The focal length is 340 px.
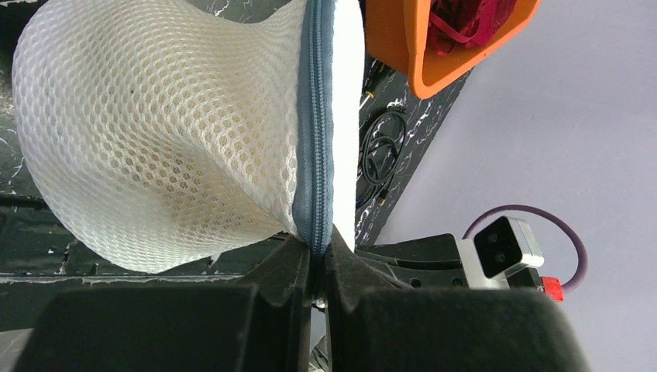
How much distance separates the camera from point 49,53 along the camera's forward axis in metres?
0.149

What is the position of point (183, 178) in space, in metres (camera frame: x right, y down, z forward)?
(-0.061, -0.005, 0.146)

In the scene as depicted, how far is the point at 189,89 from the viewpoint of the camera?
13.0 centimetres

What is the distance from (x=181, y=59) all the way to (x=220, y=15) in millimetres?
194

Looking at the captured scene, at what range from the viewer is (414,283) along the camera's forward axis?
25.4 cm

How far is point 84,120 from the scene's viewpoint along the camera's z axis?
0.469 feet

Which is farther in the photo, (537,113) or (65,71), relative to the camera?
(537,113)

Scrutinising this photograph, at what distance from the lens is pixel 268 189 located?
11.6cm

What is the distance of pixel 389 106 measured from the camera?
574 mm

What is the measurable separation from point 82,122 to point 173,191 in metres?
0.049

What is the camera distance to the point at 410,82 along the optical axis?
1.274 feet

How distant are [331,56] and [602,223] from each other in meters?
0.741

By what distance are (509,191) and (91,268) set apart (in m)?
0.743

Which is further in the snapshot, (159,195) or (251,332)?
(159,195)

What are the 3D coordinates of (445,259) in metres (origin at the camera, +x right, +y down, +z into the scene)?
(0.098, 0.056, 0.266)

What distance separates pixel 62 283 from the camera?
0.996ft

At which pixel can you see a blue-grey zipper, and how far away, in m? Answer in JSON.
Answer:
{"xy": [314, 116], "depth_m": 0.107}

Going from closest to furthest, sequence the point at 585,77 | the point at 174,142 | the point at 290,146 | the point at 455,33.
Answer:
1. the point at 290,146
2. the point at 174,142
3. the point at 455,33
4. the point at 585,77
